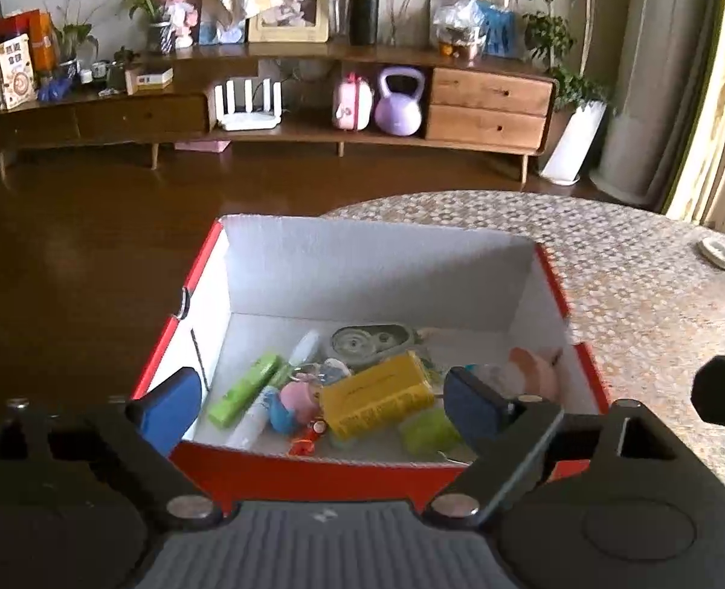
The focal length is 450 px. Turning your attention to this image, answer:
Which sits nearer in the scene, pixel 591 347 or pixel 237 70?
pixel 591 347

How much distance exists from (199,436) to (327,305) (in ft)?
0.540

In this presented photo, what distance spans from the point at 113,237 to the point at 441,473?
145.2 centimetres

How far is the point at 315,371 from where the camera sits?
33.0 centimetres

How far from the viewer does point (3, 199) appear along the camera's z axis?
1.459 m

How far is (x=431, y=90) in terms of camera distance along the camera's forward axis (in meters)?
1.522

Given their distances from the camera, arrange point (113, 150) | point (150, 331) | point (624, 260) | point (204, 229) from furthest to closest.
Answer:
point (113, 150) > point (204, 229) > point (150, 331) > point (624, 260)

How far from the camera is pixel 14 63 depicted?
51.45 inches

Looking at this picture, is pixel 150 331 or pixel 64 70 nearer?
pixel 150 331

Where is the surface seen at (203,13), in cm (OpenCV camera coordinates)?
(-62.3, -112.7, 148.4)

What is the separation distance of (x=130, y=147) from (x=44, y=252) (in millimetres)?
800

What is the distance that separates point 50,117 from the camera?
1.419m

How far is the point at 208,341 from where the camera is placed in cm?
34.3

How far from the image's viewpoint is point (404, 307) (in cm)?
41.1

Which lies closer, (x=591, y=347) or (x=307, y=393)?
(x=307, y=393)

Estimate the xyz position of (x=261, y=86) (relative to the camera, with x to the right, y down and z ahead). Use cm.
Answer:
(-39.1, -82.4, 163.4)

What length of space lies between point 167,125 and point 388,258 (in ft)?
4.952

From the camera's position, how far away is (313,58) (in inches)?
57.87

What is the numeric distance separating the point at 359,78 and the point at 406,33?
0.375m

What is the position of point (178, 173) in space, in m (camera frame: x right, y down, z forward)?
(-0.736, -0.485, 1.669)

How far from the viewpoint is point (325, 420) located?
286 mm

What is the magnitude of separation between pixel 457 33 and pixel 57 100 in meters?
1.629

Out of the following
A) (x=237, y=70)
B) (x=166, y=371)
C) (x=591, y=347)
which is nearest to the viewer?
(x=166, y=371)
